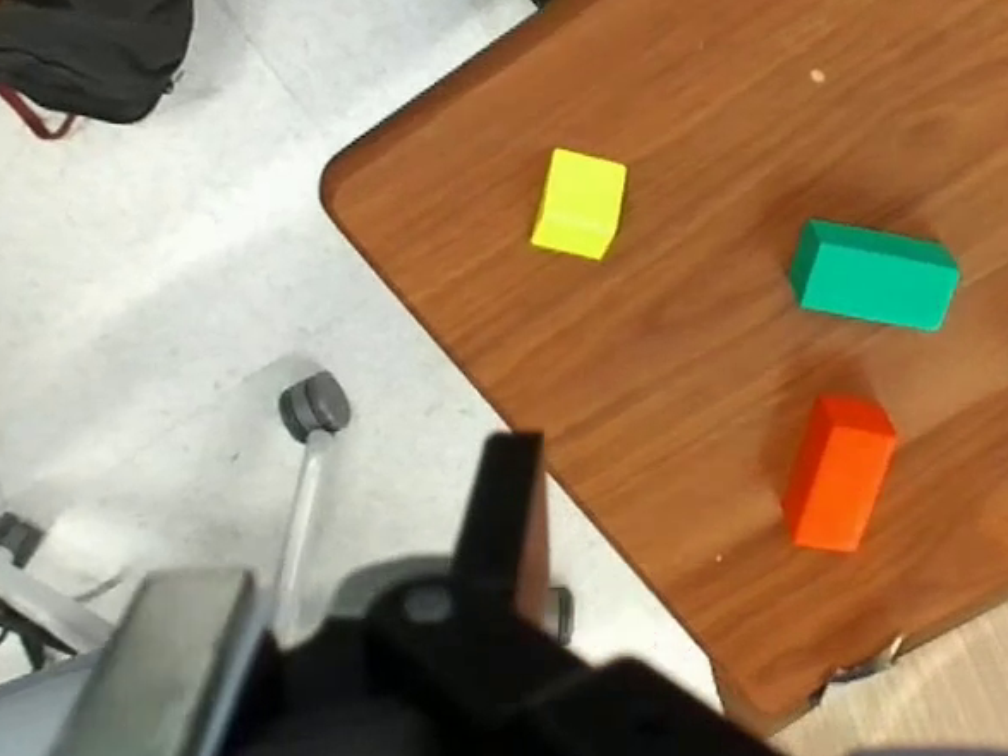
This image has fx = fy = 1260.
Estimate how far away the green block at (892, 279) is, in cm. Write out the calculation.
Real size ≈ 6.6 cm
Edge pixels: (794, 261), (953, 291)
Size in the image = √((953 − 794)² + (291 − 261)²) = 162 px
Distance from the camera = focal length × real size / size in the image = 1260 × 6.6 / 162 = 51.3 cm
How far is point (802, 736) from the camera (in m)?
0.630
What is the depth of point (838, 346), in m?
0.553
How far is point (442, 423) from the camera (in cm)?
142.2
